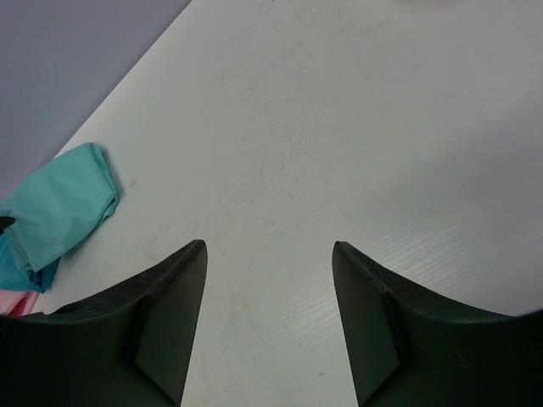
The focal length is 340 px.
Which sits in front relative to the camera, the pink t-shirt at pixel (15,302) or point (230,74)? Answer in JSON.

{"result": "point (230,74)"}

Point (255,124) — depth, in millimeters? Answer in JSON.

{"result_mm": 444}

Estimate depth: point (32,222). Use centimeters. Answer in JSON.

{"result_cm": 59}

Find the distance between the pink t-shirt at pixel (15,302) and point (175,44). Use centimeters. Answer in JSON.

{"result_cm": 60}

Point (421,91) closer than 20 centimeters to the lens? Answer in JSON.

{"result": false}

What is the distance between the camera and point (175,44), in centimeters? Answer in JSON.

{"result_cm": 60}

